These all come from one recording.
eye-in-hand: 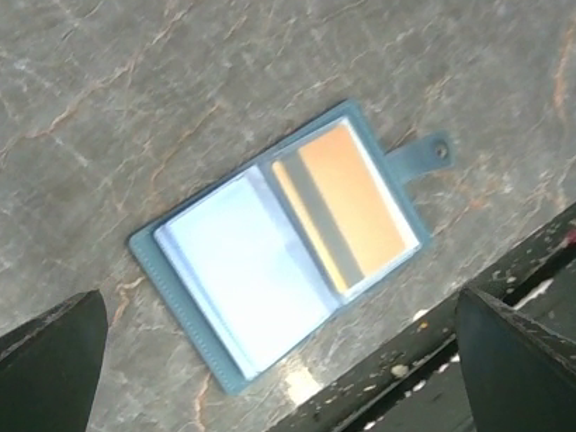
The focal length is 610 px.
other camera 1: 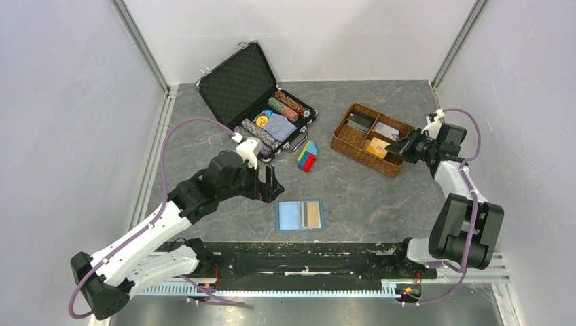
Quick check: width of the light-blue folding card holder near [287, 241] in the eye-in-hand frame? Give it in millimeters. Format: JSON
{"answer_mm": 100}
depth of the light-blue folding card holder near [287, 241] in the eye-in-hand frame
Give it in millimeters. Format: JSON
{"answer_mm": 342}
